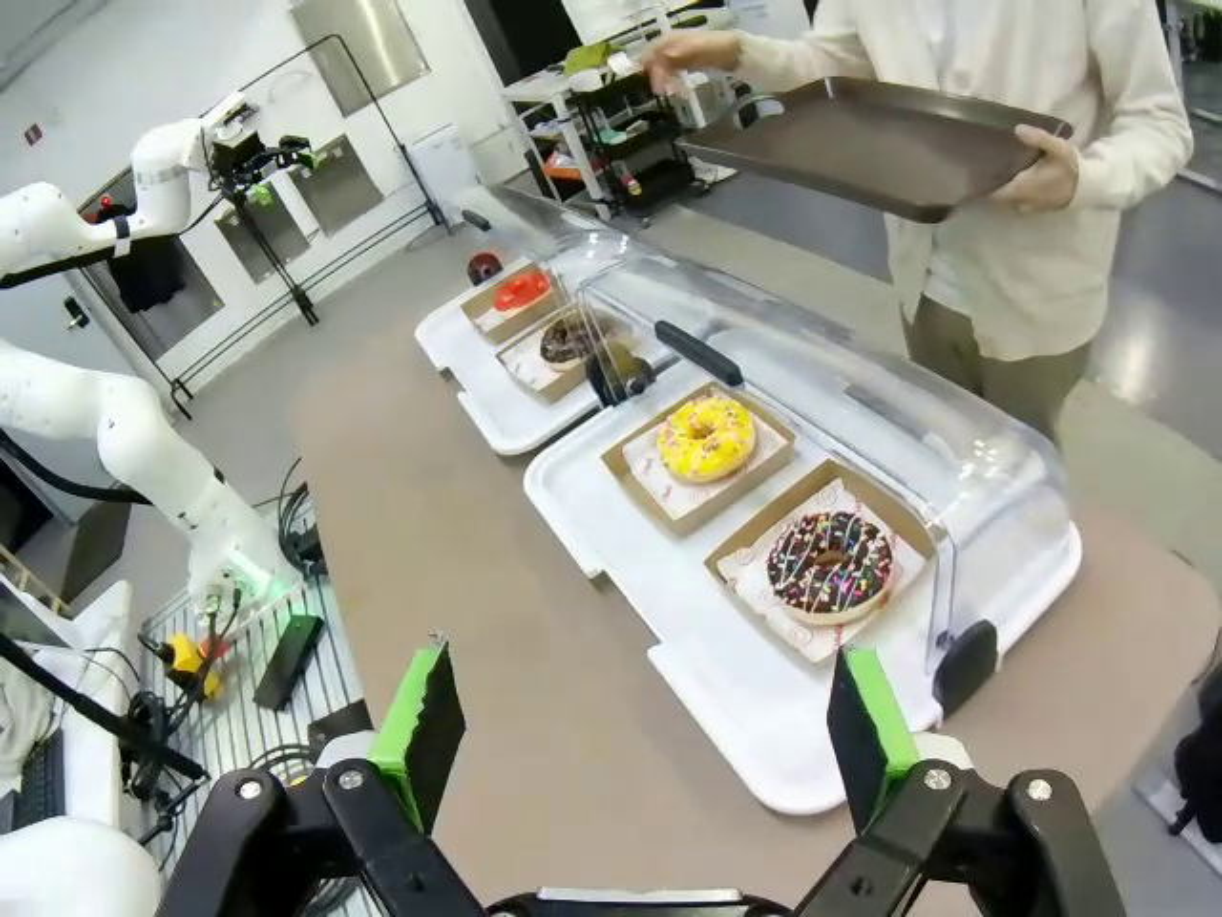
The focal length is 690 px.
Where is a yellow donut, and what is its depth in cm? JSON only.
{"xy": [707, 440], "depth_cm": 63.0}
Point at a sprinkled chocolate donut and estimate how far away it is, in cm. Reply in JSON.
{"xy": [829, 564], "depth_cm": 49.6}
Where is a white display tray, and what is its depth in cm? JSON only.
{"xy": [749, 688], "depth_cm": 47.7}
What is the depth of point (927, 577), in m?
0.473
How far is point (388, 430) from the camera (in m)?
0.924
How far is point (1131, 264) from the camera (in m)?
1.810
